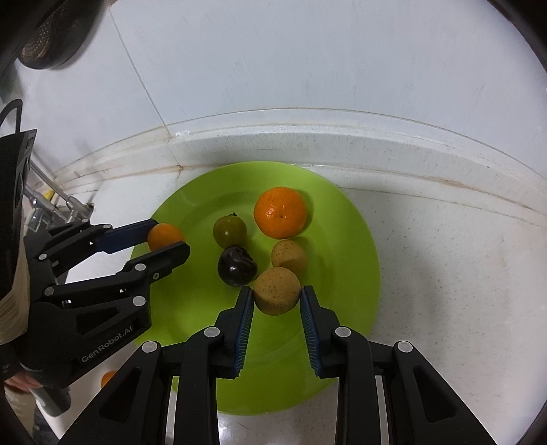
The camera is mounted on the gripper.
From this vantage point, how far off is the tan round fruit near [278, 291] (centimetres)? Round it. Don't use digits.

Eleven centimetres.

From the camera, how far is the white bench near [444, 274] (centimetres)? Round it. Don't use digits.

Fourteen centimetres.

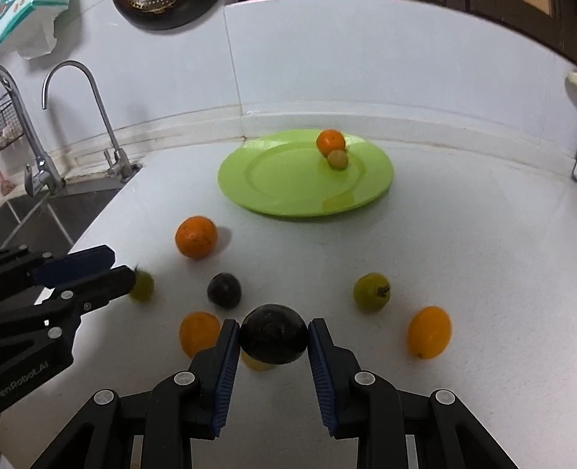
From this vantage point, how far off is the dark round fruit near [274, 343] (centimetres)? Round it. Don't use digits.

Ten centimetres.

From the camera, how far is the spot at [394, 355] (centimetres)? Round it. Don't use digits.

Seventeen centimetres.

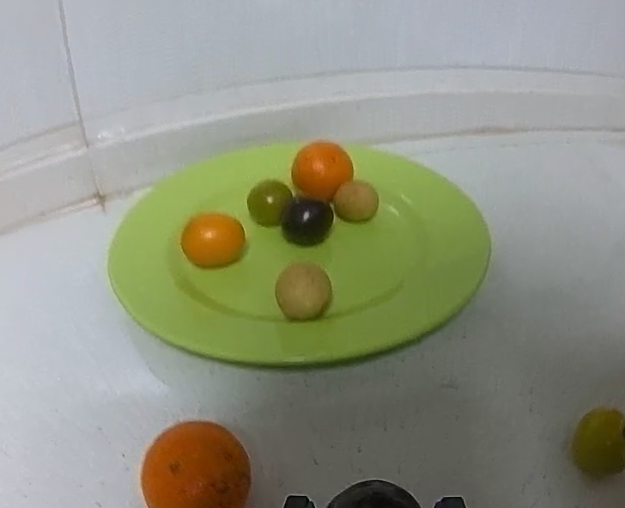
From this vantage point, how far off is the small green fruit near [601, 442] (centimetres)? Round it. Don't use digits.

Seventeen centimetres.

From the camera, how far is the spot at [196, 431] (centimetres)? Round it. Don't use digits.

Seventeen centimetres.

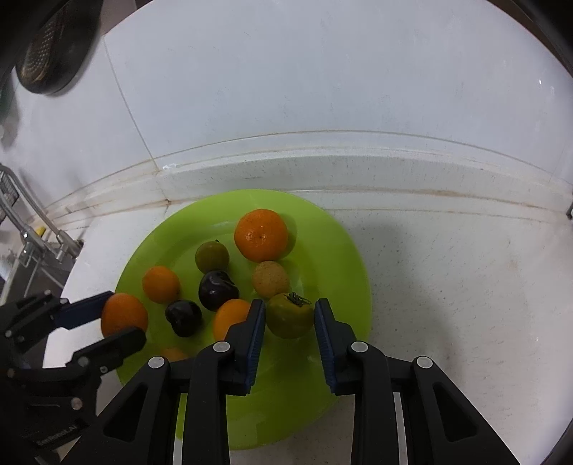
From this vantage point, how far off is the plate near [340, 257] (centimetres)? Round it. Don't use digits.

Fifteen centimetres.

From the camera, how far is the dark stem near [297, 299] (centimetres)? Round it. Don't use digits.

Twelve centimetres.

